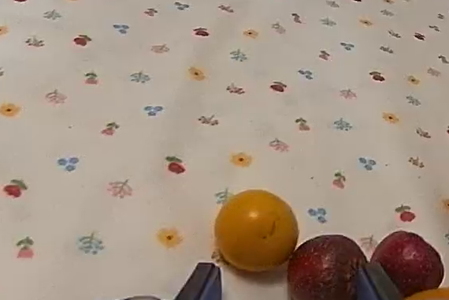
- How wide do my fingers need to spread to hold the small orange fruit at (x=257, y=232)?
Options: 18.5 centimetres | 9.5 centimetres | 2.5 centimetres | 4.9 centimetres
- 2.5 centimetres
- Estimate the camera's range to the small orange fruit at (x=257, y=232).
Options: 38.1 centimetres | 56.5 centimetres | 17.4 centimetres | 25.7 centimetres
- 17.4 centimetres
